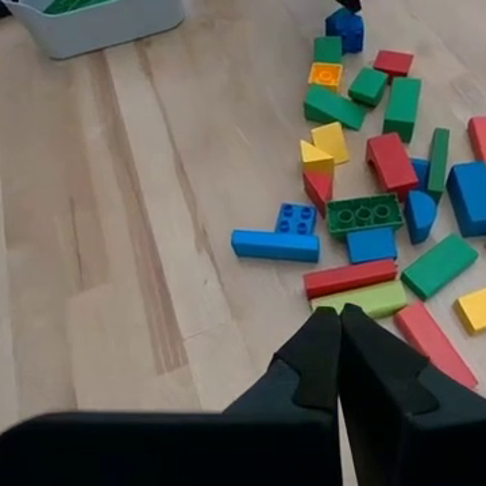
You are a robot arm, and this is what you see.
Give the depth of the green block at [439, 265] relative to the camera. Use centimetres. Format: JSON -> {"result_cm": 36}
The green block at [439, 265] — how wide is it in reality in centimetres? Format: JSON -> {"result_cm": 3}
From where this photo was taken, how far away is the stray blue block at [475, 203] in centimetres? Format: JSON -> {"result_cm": 37}
